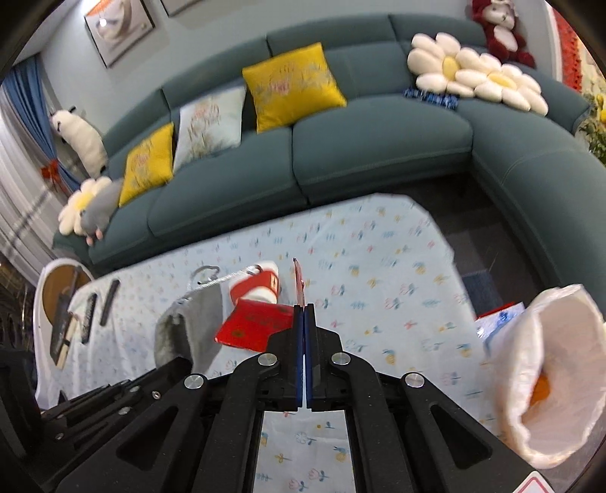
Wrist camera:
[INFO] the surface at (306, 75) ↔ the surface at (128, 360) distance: 1.20 metres
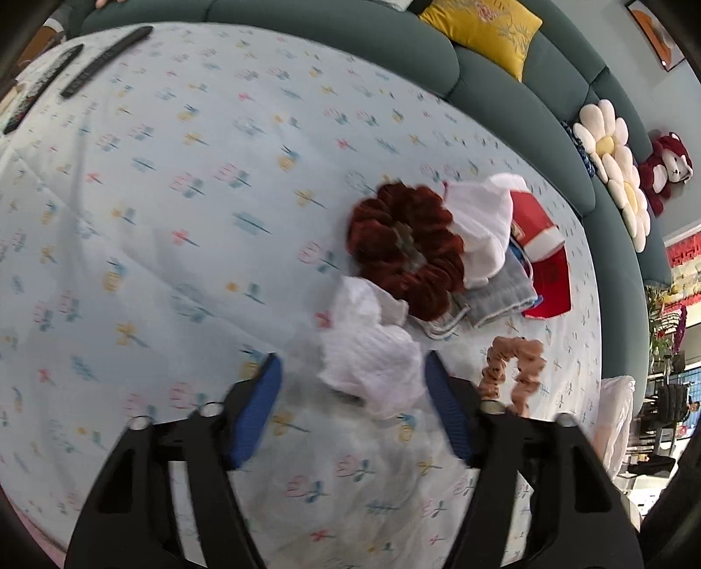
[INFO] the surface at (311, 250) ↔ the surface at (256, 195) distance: 0.05 metres
